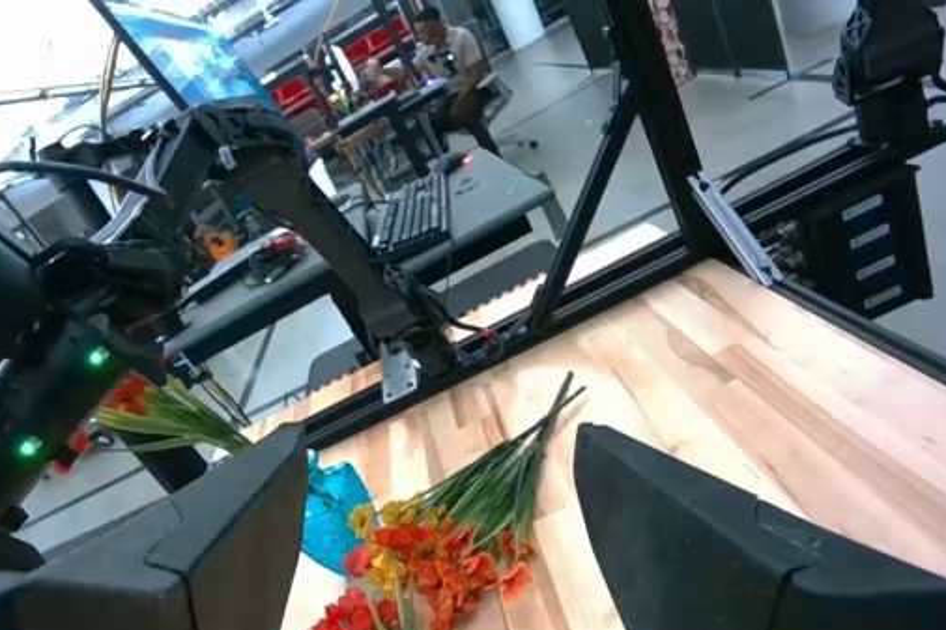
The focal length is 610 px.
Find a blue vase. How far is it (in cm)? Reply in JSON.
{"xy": [339, 494], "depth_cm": 55.7}
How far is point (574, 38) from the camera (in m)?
5.41
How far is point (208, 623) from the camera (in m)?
0.06
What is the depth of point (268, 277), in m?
1.15
